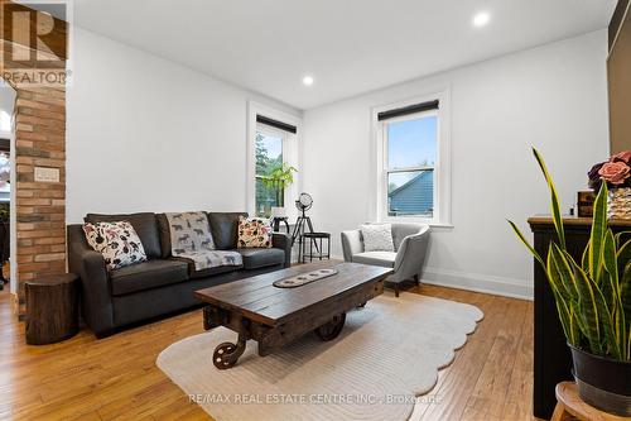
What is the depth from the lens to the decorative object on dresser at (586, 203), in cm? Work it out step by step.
Edge pixels: (586, 190), (584, 217)
True size across the line of sight ≈ 13.4 cm
Size in pixels = sqrt((586 - 584)^2 + (217 - 190)^2) = 27 px
Focal length ≈ 290 px
Depth = focal length * true size / size in pixels = 290 * 13.4 / 27 = 143.9 cm
